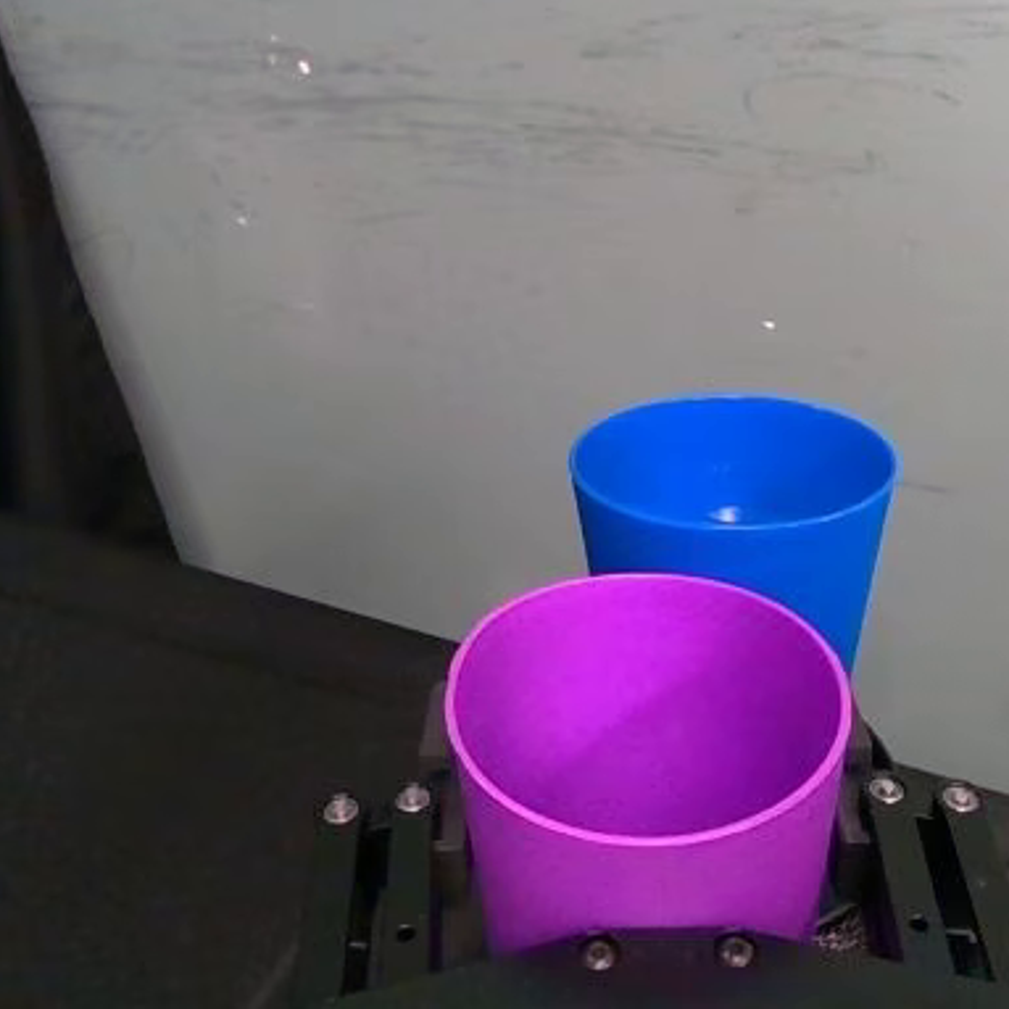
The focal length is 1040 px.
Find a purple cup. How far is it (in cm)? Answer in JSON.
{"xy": [652, 725], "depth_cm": 16.0}
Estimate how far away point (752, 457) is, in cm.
22.6
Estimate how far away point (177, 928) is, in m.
0.316
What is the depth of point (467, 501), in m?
0.782
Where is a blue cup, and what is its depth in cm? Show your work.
Location: (762, 493)
Opposite edges: (578, 440), (875, 550)
Size in the image = sqrt((875 - 578)**2 + (550 - 440)**2) = 317 px
Actual size ~ 6.2 cm
Distance from the camera = focal length * actual size / size in the image = 1040 * 6.2 / 317 = 20.3 cm
